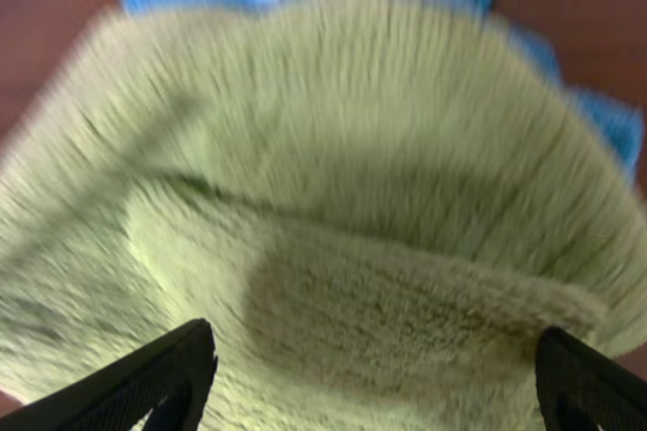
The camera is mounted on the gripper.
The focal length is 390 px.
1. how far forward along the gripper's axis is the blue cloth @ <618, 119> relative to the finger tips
Close to 5 centimetres.
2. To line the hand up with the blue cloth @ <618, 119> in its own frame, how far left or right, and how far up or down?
Move 8 centimetres to the right and 5 centimetres up.
